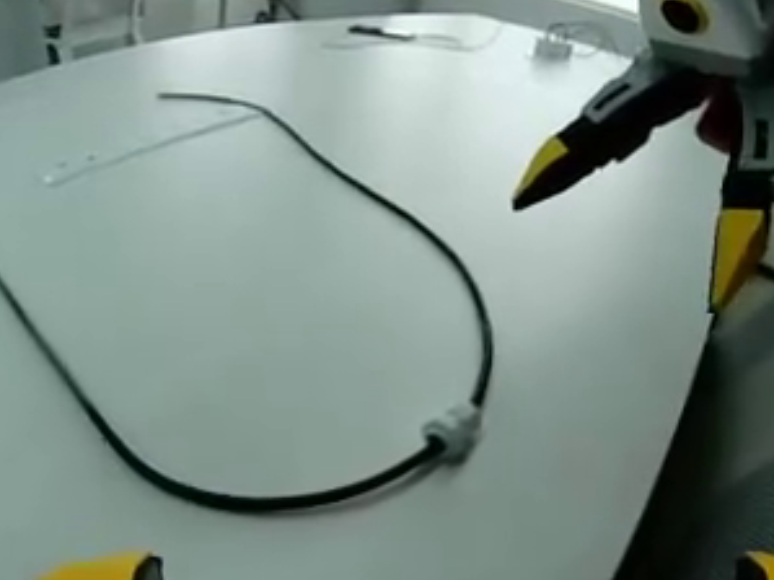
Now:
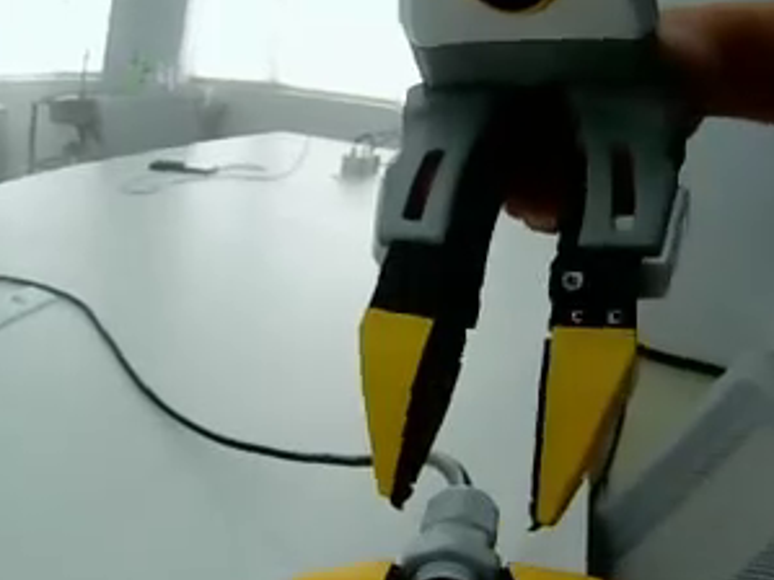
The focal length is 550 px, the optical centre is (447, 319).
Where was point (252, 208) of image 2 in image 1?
[446, 70]
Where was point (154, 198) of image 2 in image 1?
[351, 52]
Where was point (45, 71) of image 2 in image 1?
out of view
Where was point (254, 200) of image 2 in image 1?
[449, 64]
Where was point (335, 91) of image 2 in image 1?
out of view
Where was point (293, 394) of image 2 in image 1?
[470, 204]
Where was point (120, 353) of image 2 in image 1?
[319, 156]
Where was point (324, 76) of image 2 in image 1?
out of view
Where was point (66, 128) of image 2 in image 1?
out of view
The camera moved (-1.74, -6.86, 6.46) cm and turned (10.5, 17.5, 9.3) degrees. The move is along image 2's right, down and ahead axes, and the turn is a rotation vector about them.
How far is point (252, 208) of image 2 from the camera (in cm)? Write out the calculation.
Same point in image 1: (446, 70)
Lens distortion: too large to triangulate
Depth ≈ 96.0 cm
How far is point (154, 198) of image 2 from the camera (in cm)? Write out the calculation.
Same point in image 1: (351, 52)
Lens distortion: too large to triangulate
Depth ≈ 93.3 cm
